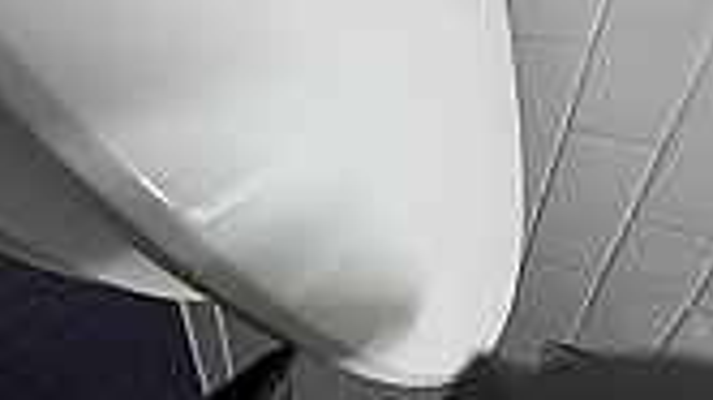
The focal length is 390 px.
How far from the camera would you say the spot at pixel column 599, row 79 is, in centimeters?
about 35.8 centimeters

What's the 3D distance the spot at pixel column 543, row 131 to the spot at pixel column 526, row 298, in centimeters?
about 21.4 centimeters

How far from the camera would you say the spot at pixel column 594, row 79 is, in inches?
about 14.1 inches

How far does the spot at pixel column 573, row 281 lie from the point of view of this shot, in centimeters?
about 44.8 centimeters

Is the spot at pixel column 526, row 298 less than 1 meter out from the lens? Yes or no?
yes

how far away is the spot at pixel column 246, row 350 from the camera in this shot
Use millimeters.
about 866 millimeters

